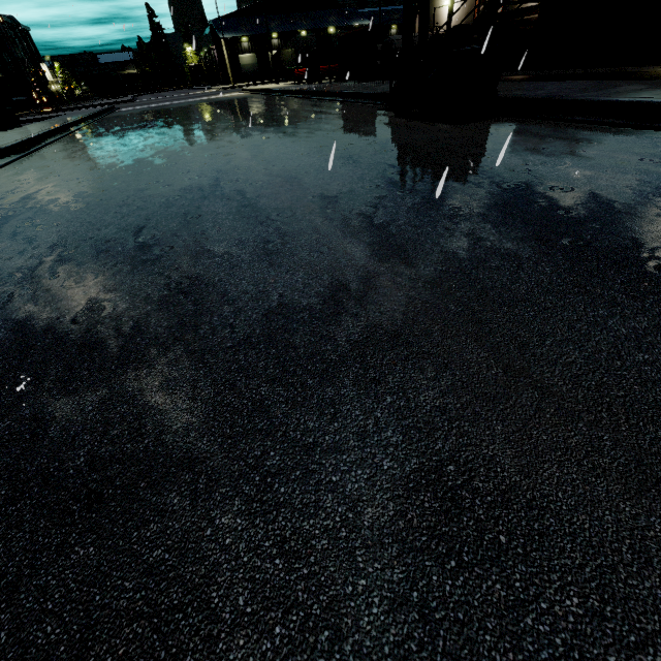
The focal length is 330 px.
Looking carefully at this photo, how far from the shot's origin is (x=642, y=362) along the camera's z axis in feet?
4.89

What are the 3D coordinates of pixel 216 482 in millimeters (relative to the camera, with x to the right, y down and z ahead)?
(-429, 573, 1243)

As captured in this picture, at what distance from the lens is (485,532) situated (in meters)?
1.03

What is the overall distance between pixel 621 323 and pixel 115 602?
7.88 ft

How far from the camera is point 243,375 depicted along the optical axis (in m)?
1.67

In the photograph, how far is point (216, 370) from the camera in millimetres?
1725

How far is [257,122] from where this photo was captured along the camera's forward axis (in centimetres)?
1039

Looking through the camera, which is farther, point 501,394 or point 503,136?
point 503,136

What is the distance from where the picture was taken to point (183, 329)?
2.04m

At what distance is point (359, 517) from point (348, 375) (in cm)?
65

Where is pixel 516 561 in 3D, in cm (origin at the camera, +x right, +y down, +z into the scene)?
(54, 67, 96)

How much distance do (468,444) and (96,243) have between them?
3.84 meters

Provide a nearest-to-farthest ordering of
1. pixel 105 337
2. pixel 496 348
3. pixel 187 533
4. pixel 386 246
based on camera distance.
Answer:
pixel 187 533
pixel 496 348
pixel 105 337
pixel 386 246

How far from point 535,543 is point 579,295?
4.89 feet

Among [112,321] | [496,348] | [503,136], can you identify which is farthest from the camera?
[503,136]

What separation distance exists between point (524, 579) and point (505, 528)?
13 centimetres

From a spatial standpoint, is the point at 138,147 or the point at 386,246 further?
the point at 138,147

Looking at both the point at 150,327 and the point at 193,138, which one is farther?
the point at 193,138

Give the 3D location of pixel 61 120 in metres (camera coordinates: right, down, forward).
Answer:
(-14.84, -11.60, 18.23)

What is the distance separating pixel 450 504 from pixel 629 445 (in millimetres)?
707

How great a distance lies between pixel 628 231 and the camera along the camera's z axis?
2.45 m

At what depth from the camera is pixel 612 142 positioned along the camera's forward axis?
14.6ft

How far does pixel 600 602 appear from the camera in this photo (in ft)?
2.88
